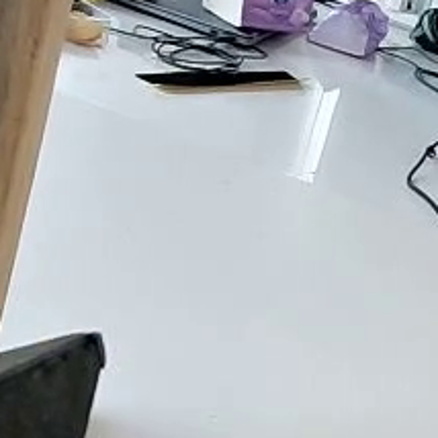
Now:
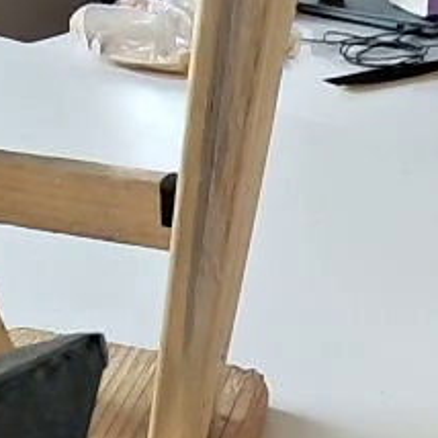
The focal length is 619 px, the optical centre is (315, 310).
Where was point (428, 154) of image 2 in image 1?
[246, 164]
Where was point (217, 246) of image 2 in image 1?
moved
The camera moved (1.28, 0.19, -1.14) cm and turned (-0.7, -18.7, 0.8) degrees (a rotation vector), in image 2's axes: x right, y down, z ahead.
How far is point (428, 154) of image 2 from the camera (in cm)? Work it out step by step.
Match in image 1: (246, 164)
Lens distortion: small
Without the rotation = (246, 164) rotated by (0.7, 18.7, -0.8) degrees = (448, 153)
Parallax in x = 448 - 428 = 20 px
Pixels from centre = 448 - 315 = 133 px
Depth = (focal length * move right - pixels from centre * move ahead) / parallax = (619 * 1.28 - 133 * (-1.14)) / 20 = (792.32 - (-151.62)) / 20 = 943.94 / 20 = 47.2 cm
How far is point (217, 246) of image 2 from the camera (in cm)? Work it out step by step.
Match in image 1: it moved, so can't triangulate
Depth by eye ~ 15.8 cm
